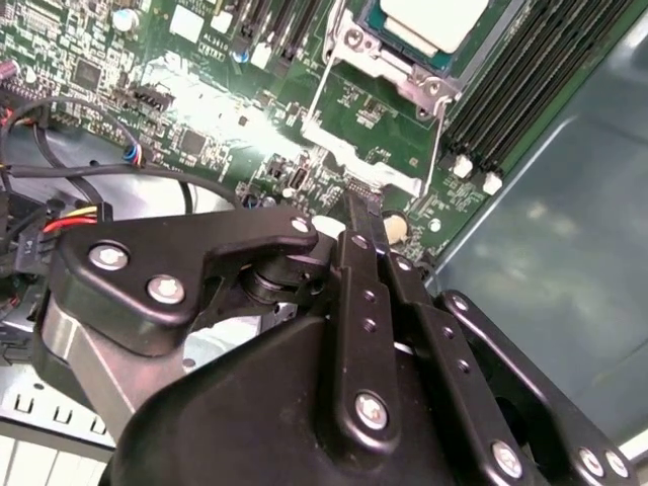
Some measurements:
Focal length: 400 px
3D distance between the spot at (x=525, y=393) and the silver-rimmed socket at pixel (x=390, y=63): 0.16 m
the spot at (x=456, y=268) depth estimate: 0.24 m
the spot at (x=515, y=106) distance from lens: 0.20 m
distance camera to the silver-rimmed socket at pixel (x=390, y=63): 0.19 m
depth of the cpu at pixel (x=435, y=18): 0.18 m
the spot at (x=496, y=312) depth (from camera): 0.19 m
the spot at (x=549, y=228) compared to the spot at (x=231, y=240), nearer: The spot at (x=231, y=240)
